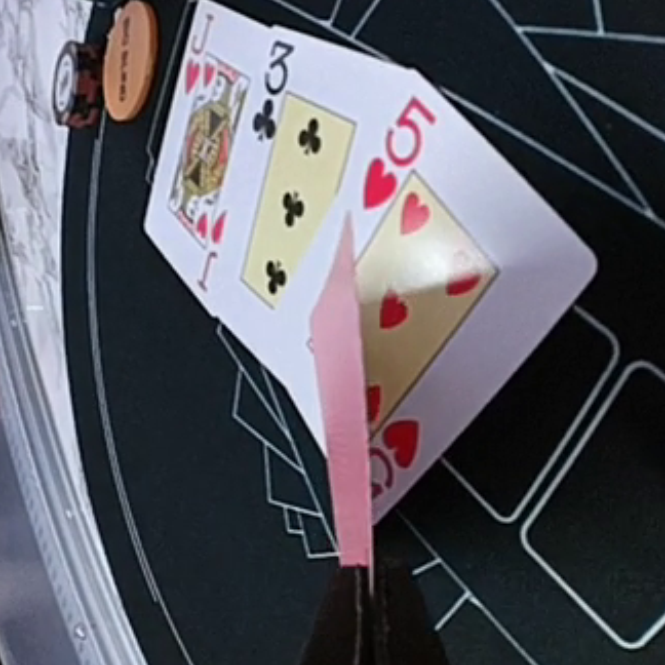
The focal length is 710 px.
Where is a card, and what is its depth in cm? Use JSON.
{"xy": [185, 224], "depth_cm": 23.0}
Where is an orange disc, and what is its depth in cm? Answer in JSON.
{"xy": [136, 35], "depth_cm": 26.0}
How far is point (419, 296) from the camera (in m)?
0.149
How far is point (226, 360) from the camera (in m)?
0.210
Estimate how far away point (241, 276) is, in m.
0.203
